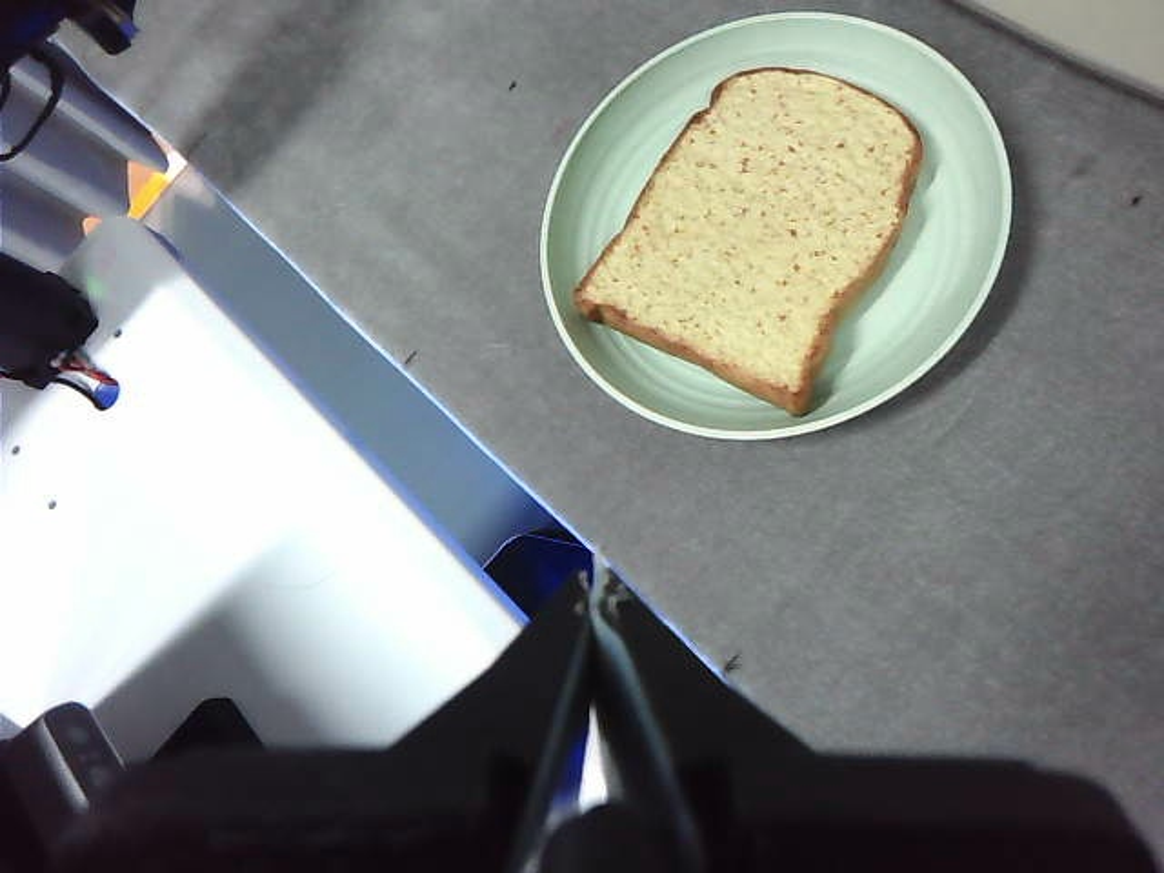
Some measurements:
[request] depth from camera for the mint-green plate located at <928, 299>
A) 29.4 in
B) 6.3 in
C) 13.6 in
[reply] C
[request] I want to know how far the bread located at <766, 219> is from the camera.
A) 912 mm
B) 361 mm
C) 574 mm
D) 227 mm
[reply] B
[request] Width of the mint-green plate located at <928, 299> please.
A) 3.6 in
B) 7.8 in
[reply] B
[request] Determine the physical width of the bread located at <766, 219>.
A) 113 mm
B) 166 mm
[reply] A
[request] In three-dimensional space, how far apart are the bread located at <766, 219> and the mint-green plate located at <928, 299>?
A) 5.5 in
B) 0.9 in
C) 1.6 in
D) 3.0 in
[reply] D
